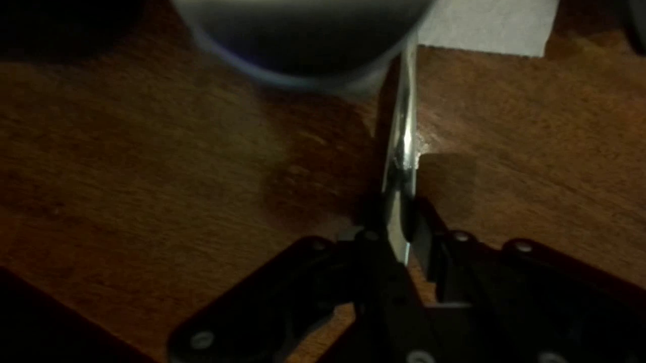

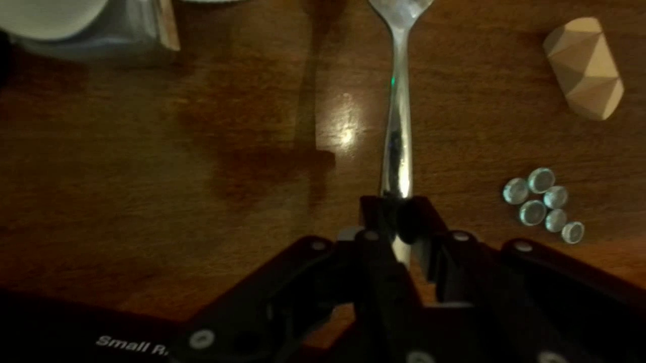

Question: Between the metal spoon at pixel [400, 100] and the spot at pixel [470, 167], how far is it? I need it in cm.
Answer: 12.3cm.

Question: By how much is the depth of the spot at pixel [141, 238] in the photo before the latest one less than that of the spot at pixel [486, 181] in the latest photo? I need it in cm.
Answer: 10.1cm.

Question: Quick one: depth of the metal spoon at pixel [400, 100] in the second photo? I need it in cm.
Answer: 16.8cm.

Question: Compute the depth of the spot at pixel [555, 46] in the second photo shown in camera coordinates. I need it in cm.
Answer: 25.4cm.

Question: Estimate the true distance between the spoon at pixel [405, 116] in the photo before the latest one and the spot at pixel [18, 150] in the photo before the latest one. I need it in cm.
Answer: 16.5cm.

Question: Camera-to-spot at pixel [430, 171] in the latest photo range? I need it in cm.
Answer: 26.1cm.

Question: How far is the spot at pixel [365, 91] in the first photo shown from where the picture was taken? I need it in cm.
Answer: 15.8cm.

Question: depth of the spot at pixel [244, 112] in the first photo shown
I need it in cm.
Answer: 15.8cm.

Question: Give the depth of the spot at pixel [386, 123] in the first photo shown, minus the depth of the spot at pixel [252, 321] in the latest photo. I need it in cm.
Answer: 7.4cm.

